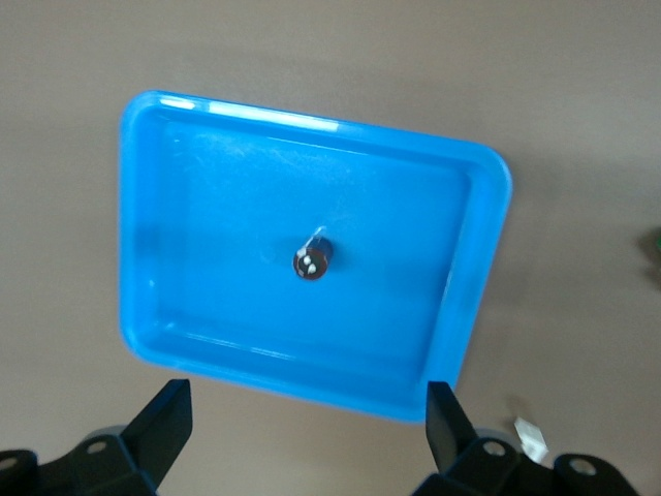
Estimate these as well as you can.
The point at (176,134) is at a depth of 36.5 centimeters.
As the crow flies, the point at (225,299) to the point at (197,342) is 5.8 centimeters.
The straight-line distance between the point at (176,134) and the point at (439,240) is 26.0 centimeters.
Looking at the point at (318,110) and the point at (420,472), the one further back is the point at (420,472).
